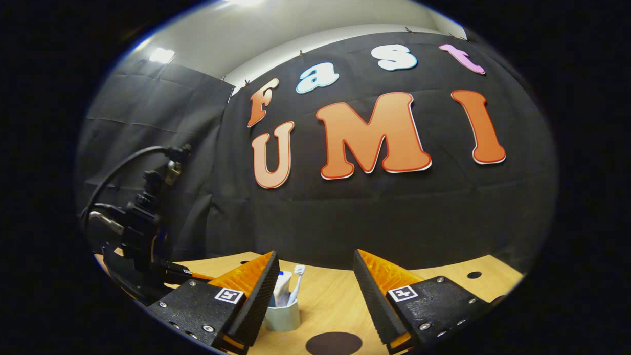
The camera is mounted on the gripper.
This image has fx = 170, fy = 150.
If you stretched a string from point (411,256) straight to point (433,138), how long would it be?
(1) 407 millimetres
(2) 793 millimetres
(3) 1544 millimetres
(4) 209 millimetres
1

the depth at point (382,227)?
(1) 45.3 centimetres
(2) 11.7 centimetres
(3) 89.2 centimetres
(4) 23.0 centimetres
1

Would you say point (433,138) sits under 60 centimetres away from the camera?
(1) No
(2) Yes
2

